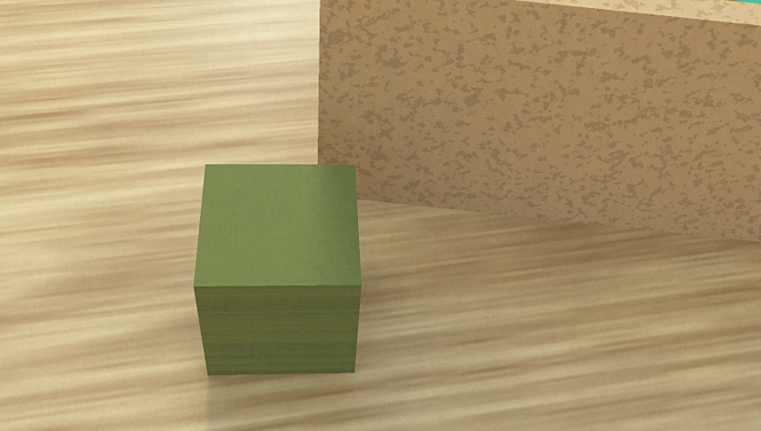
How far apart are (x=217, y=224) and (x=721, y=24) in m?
0.13

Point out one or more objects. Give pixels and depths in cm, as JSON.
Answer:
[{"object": "block", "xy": [278, 269], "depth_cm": 20.0}]

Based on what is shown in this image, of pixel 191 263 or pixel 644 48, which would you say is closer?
pixel 644 48

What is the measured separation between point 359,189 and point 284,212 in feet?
0.18

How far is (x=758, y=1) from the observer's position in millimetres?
242

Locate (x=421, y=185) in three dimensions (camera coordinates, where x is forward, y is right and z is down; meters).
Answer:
(0.259, 0.012, -0.009)

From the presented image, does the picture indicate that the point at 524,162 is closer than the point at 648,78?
No

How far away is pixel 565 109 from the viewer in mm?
233

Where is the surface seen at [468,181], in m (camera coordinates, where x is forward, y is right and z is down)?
(0.256, 0.025, -0.010)

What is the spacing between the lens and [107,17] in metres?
0.32

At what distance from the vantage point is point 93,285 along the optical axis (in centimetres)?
24.0

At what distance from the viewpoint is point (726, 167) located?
0.799ft

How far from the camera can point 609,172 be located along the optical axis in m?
0.25

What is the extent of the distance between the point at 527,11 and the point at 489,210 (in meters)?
0.07

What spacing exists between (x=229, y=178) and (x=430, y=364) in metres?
0.07

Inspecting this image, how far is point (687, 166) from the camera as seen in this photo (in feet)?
0.80

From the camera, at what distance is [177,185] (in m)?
0.27

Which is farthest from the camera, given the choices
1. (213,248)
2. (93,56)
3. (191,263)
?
(93,56)
